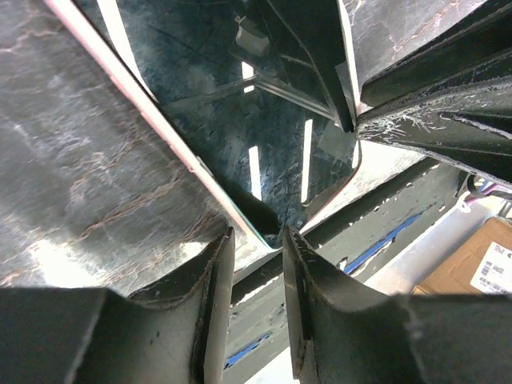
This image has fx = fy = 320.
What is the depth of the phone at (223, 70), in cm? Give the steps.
Physical size ≈ 5.1 cm
Edges: (155, 129), (281, 22)
Size in the image = sqrt((281 - 155)^2 + (129 - 22)^2) = 165 px
Depth = focal length * physical size / size in the image = 320 * 5.1 / 165 = 9.9 cm
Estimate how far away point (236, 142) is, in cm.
11.0
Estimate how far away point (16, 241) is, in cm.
9.1
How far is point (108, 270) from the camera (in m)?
0.118
